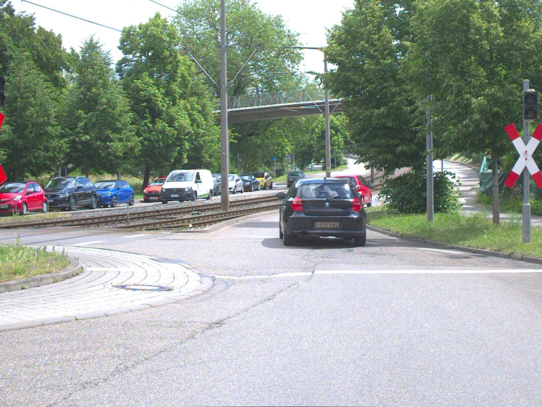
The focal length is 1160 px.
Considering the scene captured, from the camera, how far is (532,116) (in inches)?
1026

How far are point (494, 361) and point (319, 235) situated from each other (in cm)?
1339

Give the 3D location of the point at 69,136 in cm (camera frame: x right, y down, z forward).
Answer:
(-1038, -340, 5986)

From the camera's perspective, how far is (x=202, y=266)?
19.2m

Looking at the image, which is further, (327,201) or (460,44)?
(460,44)

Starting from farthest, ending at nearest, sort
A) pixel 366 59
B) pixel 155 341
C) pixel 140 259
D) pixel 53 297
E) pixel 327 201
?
pixel 366 59 → pixel 327 201 → pixel 140 259 → pixel 53 297 → pixel 155 341

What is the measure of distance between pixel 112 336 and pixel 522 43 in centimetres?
1729

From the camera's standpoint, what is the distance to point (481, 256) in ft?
71.6

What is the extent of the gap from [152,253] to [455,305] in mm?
9251

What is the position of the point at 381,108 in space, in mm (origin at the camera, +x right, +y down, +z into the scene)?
(3324, -2846, 34971)

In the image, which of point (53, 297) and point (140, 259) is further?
point (140, 259)

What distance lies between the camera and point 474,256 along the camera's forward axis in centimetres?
2180

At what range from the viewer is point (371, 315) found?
42.1 feet

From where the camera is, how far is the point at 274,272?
61.8ft

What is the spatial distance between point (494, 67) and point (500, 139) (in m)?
1.90

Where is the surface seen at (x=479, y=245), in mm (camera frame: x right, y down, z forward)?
(4213, 842, 23433)

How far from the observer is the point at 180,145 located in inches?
3094

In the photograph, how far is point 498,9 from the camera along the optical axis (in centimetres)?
2543

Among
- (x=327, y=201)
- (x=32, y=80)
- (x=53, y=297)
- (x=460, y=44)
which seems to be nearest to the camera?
(x=53, y=297)

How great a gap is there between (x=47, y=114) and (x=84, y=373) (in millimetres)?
51185

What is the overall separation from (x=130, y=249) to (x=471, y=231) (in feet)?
25.2

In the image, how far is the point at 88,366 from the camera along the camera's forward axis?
9303mm
